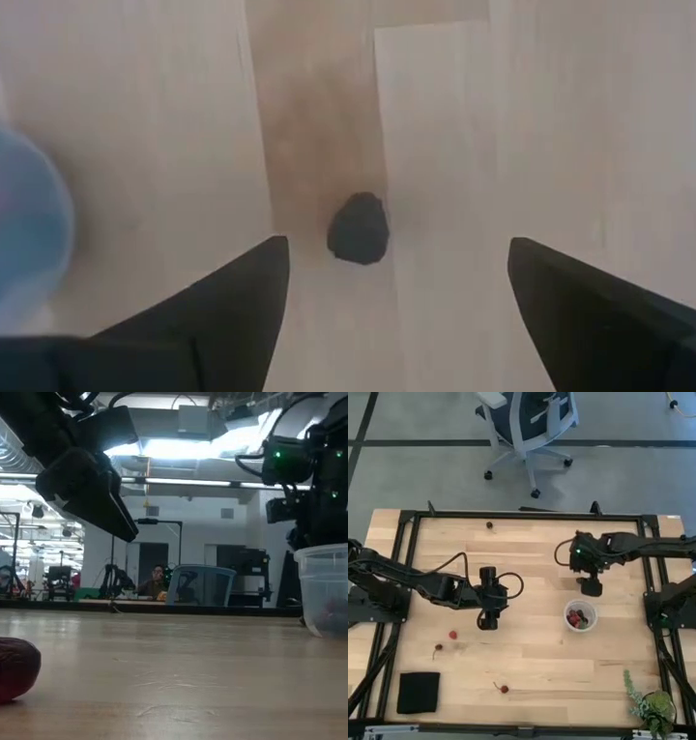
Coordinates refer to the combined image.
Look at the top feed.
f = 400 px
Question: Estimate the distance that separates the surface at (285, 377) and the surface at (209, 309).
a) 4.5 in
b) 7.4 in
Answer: a)

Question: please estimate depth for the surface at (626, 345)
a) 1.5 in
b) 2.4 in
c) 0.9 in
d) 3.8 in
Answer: b)

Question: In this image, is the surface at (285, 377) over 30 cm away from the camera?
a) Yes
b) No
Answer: b)

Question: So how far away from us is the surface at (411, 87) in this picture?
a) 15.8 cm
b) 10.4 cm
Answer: a)

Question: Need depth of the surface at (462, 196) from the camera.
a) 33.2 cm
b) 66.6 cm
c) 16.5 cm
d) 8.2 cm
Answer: c)

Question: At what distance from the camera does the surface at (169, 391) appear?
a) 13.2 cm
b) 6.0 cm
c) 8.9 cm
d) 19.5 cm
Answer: b)

